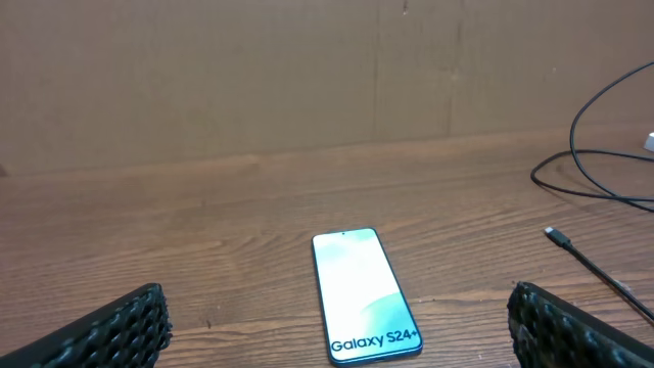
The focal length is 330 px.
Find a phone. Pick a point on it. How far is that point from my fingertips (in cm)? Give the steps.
Where the fingertips would meet: pixel (324, 302), depth ≈ 9.5 cm
Phone: pixel (371, 327), depth ≈ 27.5 cm
Ahead = object depth - fingertip depth = 27.5 - 9.5 = 18.0 cm
Right of the fingertips ≈ 3.7 cm
Down from the fingertips ≈ 8.5 cm
Straight-line distance = √(ahead² + right² + down²) = √(18.0² + 3.7² + 8.5²) = 20.2 cm
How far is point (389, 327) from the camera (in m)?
0.27
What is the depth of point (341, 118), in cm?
61.4
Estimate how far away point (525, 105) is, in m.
0.64
